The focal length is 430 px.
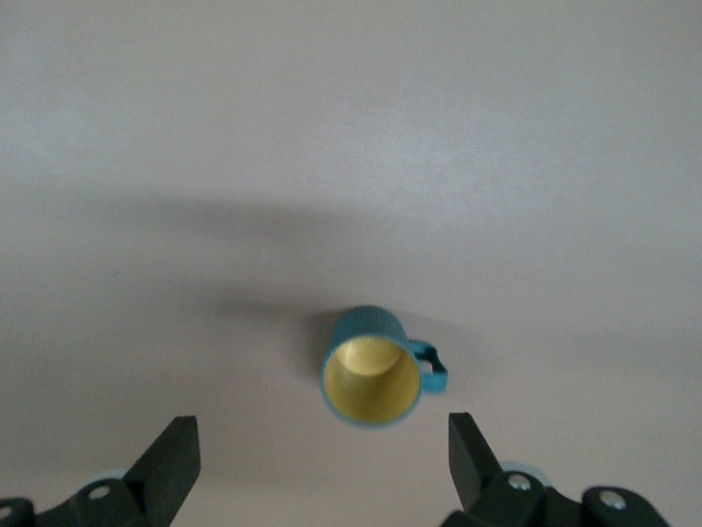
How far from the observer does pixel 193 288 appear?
16.82 inches

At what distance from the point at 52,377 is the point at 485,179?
1.610ft

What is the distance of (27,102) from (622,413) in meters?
0.67

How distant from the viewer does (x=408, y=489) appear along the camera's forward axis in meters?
0.46

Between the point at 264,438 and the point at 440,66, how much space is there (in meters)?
0.41

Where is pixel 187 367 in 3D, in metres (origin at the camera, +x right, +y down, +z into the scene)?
(-0.175, 0.107, 0.442)

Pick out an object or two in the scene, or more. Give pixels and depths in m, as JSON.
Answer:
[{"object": "cup", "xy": [371, 379], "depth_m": 0.429}]

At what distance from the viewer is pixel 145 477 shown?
0.369ft

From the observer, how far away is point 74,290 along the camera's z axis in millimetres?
431

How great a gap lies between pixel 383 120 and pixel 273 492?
40.8cm

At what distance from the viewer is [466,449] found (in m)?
0.12

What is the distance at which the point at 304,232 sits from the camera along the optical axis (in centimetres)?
41.4

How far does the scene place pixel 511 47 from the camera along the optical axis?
379mm

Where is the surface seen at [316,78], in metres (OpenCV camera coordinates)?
(-0.034, -0.171, 0.388)

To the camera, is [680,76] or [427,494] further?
[427,494]

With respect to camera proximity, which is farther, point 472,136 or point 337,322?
point 337,322

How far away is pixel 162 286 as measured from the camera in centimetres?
42.8

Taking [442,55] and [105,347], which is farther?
[105,347]
